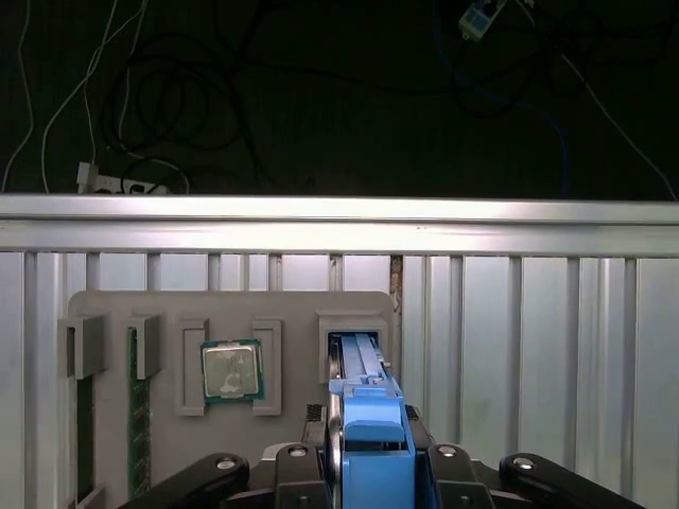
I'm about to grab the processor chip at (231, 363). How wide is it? 3.6 cm.
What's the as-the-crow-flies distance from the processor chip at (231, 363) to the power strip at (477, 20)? 117.9 cm.
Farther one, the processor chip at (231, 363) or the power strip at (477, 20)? The power strip.
